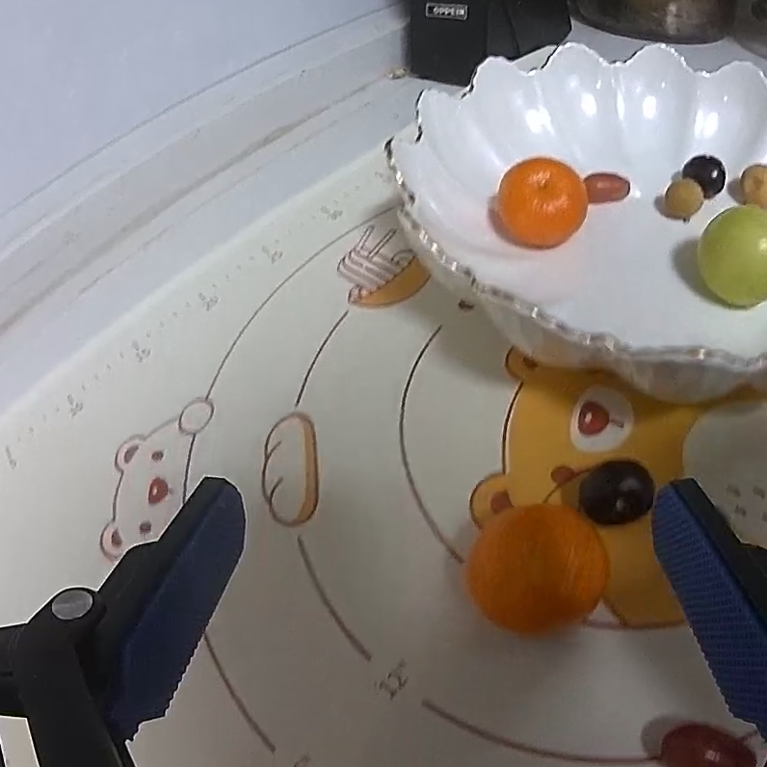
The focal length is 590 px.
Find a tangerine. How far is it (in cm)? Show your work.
Pixel: (541, 198)
Opposite edges: (497, 191), (586, 213)
Span in pixels = √((586 − 497)² + (213 − 191)²) = 92 px
True span ≈ 4.7 cm
Distance = focal length × true span / span in pixels = 590 × 4.7 / 92 = 30.1 cm
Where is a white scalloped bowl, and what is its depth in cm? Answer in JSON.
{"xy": [621, 303], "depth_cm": 28.1}
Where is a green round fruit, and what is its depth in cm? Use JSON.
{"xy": [744, 247], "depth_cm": 24.9}
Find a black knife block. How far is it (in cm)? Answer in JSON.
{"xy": [498, 3], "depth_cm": 44.4}
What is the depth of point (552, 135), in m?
0.360
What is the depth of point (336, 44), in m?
0.477
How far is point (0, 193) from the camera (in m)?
0.305
